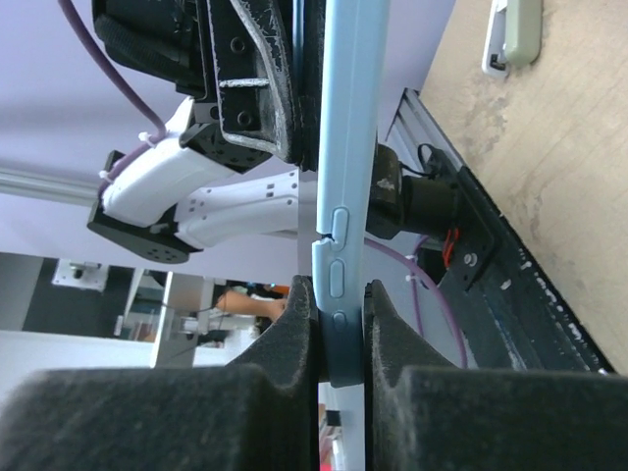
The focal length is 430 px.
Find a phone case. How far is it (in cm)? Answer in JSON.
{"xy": [350, 118], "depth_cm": 8.4}
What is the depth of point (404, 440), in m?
0.034
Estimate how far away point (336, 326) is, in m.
0.102
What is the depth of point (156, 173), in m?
0.387
